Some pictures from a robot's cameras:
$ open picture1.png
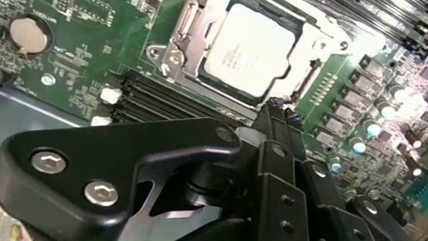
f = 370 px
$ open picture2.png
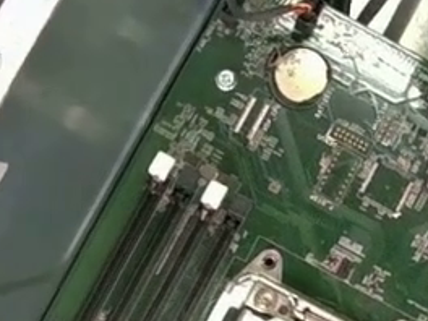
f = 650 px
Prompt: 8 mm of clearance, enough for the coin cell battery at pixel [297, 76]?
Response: nope

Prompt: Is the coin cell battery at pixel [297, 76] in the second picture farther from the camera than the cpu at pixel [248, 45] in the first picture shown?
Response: yep

